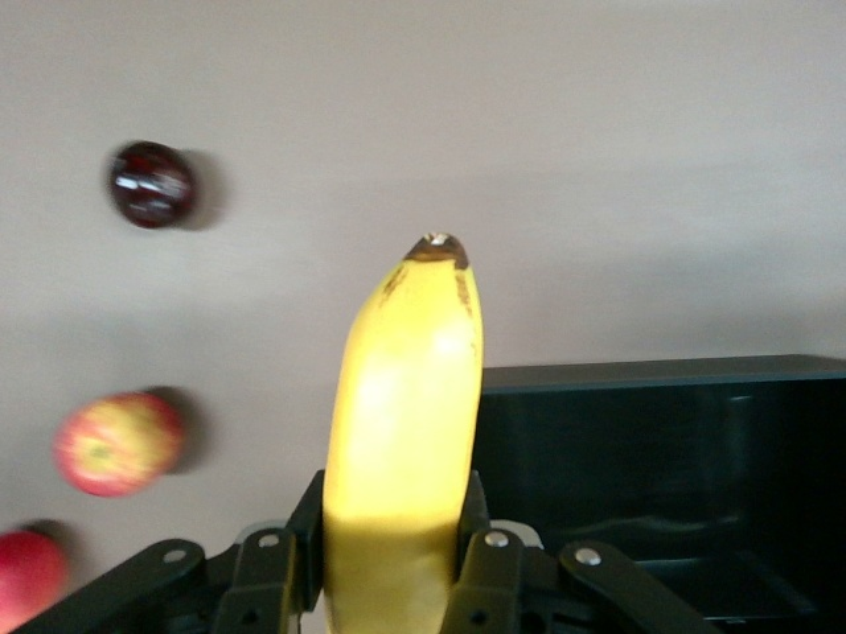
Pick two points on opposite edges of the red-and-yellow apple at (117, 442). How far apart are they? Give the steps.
True size ≈ 7.1 cm
Opposite edges: (103, 398), (135, 492)
Size in the image = √((135 − 103)² + (492 − 398)²) = 99 px
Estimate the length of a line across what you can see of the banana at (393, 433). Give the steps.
True size ≈ 3.4 cm
Opposite edges: (332, 426), (471, 444)
Size in the image = √((471 − 332)² + (444 − 426)²) = 140 px
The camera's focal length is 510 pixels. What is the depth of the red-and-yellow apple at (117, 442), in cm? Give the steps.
Depth = focal length × true size ÷ size in the image = 510 × 7.1 ÷ 99 = 36.6 cm
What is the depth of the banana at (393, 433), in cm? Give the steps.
Depth = focal length × true size ÷ size in the image = 510 × 3.4 ÷ 140 = 12.4 cm
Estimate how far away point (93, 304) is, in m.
0.41
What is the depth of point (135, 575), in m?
0.10
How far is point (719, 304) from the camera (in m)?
0.40
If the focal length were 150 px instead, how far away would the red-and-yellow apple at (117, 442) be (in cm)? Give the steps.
Depth = focal length × true size ÷ size in the image = 150 × 7.1 ÷ 99 = 10.8 cm
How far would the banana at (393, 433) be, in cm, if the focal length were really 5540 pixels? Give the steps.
Depth = focal length × true size ÷ size in the image = 5540 × 3.4 ÷ 140 = 134.5 cm
